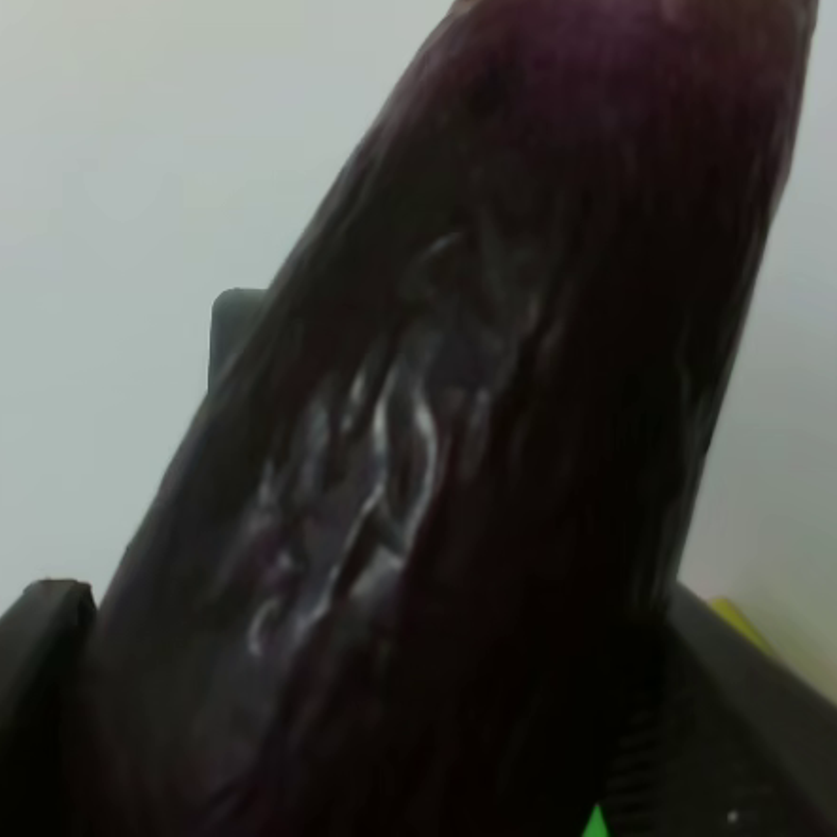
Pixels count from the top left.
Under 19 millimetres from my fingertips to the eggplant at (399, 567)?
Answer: No.
